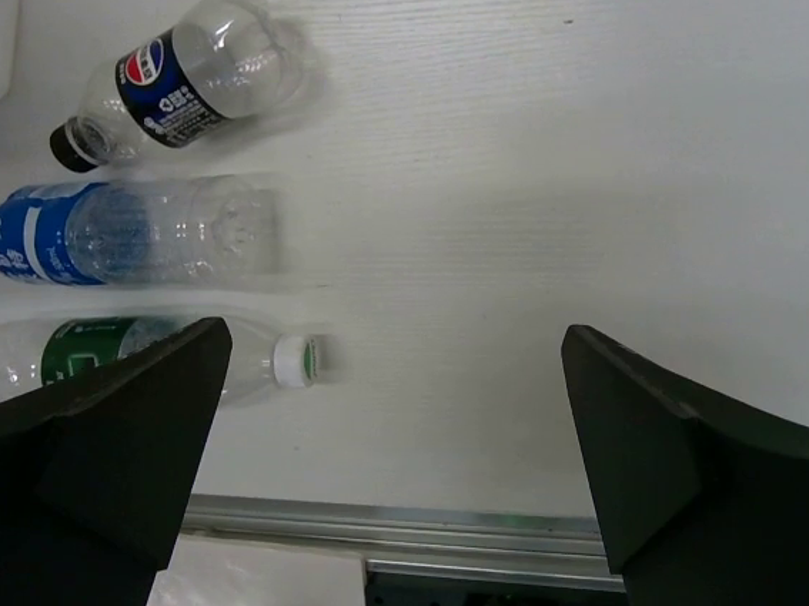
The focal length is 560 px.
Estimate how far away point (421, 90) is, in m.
0.32
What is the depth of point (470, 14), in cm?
30.7
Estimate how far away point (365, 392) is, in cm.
36.8
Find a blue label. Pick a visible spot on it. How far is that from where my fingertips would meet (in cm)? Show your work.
Where the fingertips would meet: at (394, 335), depth ≈ 14.9 cm
Blue label: at (23, 230), depth ≈ 31.7 cm
Forward = object depth - fingertip depth = 31.7 - 14.9 = 16.8 cm
Right of the fingertips ≈ -22.0 cm
Down from the fingertips ≈ -4.1 cm
Straight-line distance = sqrt(forward^2 + right^2 + down^2) = sqrt(16.8^2 + (-22.0)^2 + (-4.1)^2) = 28.0 cm
